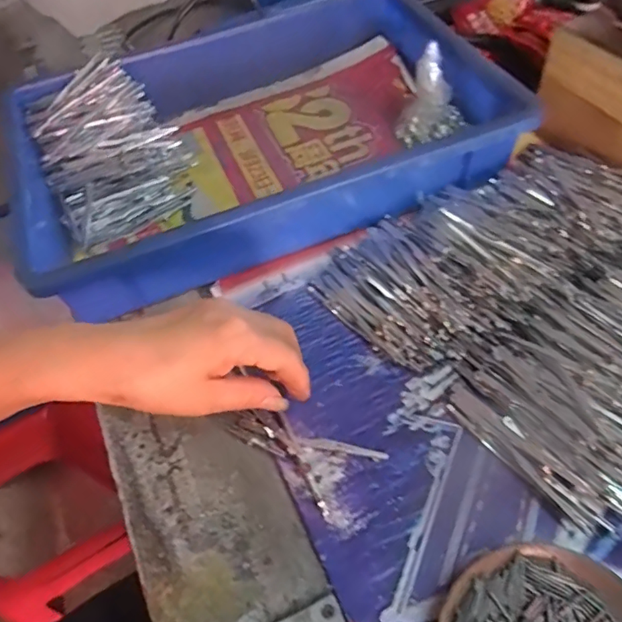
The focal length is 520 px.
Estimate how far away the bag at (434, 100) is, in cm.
50.4
